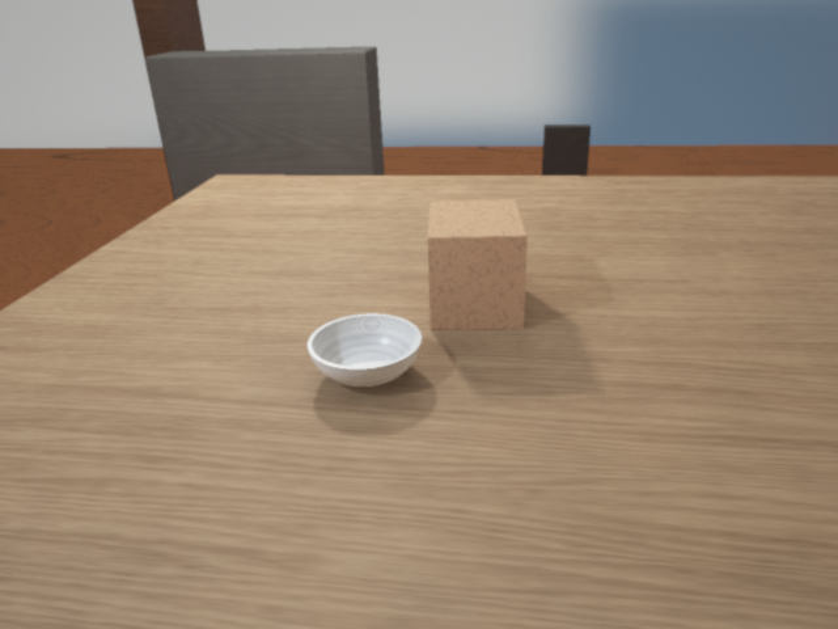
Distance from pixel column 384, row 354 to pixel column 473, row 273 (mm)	105 mm
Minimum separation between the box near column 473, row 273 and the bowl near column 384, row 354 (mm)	42 mm
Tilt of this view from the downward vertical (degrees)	63°
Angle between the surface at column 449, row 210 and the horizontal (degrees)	0°
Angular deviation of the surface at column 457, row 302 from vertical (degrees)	0°
